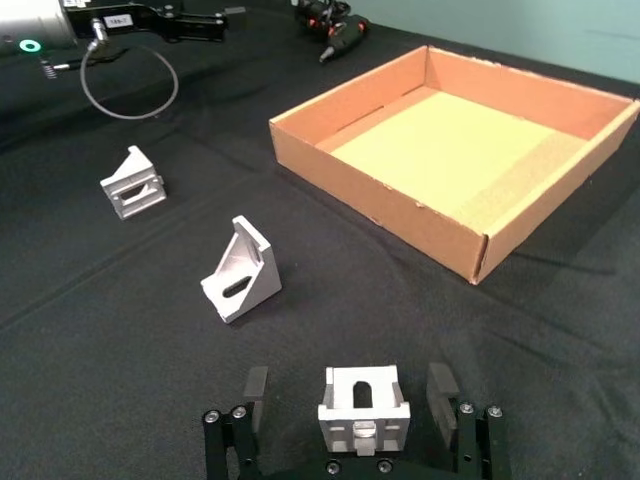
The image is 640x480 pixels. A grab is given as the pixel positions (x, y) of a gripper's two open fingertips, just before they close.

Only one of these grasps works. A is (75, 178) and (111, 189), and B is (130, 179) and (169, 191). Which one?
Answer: B

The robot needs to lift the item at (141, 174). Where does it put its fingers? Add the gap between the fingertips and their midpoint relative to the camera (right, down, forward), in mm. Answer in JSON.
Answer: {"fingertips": [[92, 204], [189, 192]], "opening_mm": 80, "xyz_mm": [-144, -34, 316]}

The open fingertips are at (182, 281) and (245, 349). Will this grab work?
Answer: No

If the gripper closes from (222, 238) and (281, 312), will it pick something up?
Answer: Yes

